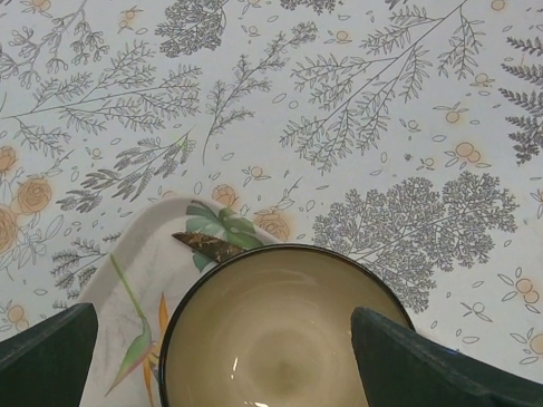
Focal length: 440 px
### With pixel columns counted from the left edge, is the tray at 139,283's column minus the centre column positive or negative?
Negative

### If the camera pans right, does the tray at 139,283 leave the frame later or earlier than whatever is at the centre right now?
Earlier

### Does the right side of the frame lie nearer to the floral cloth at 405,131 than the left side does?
Yes

